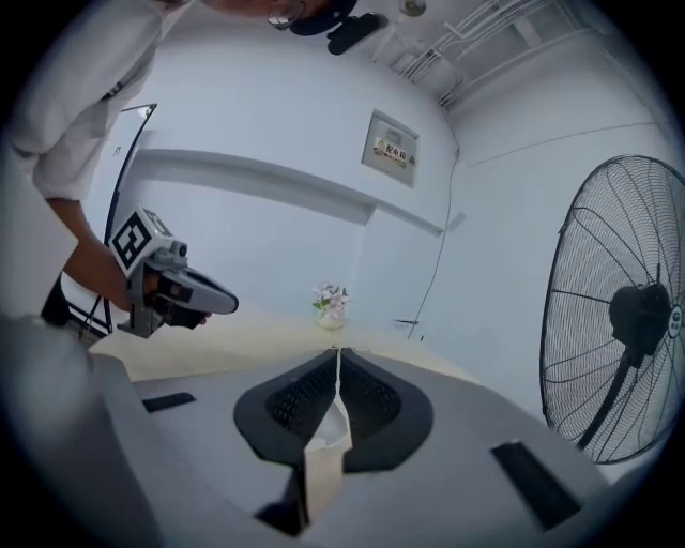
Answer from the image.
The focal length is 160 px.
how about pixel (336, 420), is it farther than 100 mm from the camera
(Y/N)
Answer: Y
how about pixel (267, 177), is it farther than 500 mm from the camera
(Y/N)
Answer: Y
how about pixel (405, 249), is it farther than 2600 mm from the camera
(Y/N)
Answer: N
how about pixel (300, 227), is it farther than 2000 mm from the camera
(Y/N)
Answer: N
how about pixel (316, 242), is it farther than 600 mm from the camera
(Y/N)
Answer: Y
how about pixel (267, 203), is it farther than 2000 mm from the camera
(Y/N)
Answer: N
